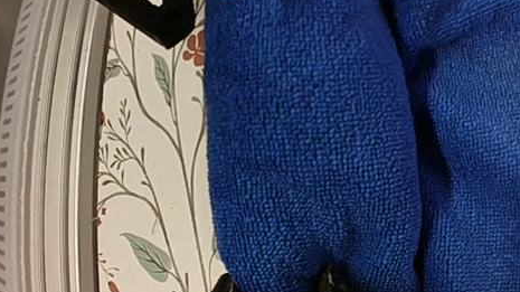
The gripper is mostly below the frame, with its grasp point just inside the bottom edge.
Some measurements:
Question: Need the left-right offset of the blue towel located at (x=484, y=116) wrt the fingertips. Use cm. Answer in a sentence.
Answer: To line the gripper up with the blue towel located at (x=484, y=116), it needs to move 5.4 cm right.

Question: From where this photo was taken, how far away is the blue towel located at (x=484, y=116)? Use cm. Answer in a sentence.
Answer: The camera sees the blue towel located at (x=484, y=116) at a depth of 8.9 cm.

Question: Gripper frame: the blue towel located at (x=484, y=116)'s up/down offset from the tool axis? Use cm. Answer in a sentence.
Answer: The gripper's vertical error to the blue towel located at (x=484, y=116), expressed in its own frame, is 4.3 cm up.

